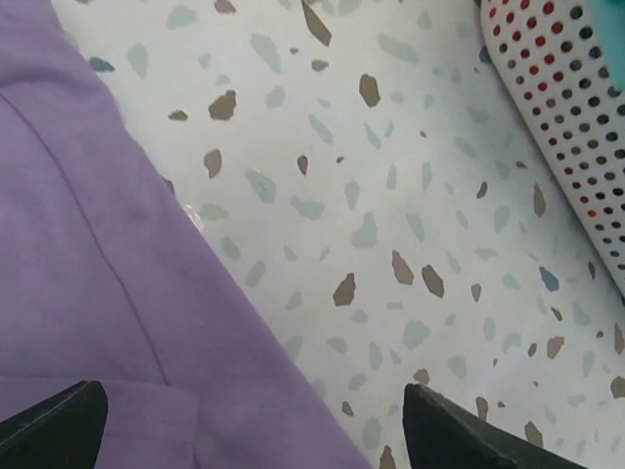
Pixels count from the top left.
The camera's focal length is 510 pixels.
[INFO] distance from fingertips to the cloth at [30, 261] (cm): 10.9
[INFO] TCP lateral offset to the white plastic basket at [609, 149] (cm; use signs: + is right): 20.4
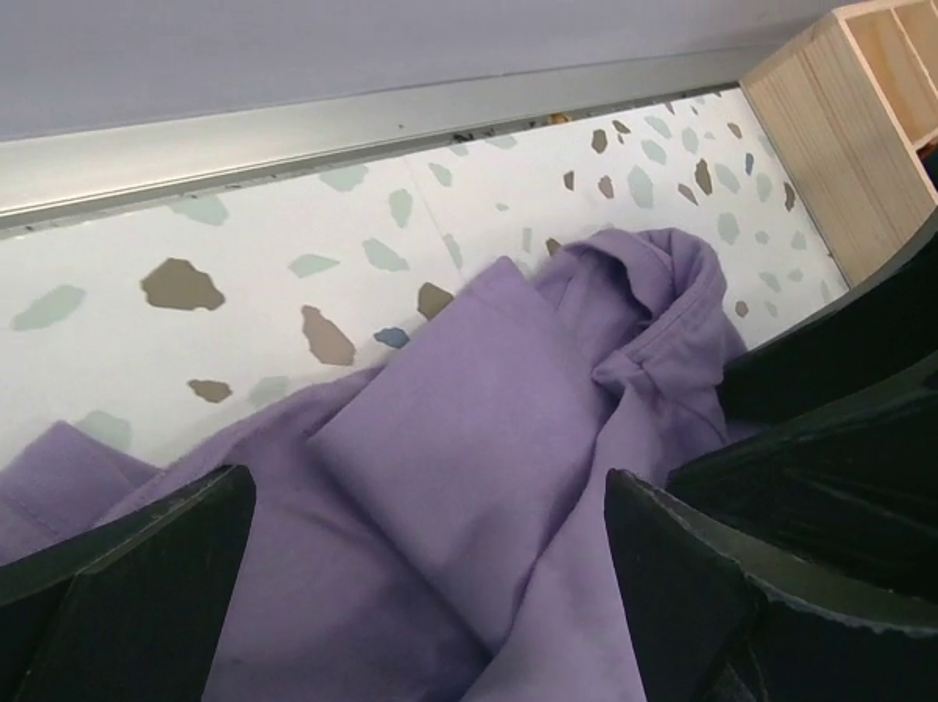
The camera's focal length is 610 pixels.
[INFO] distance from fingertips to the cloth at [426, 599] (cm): 3.8
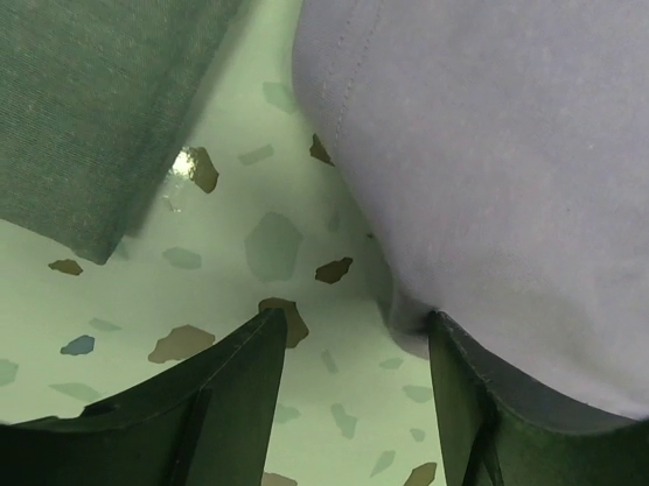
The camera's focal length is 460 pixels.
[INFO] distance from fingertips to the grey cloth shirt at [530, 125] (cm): 8.6
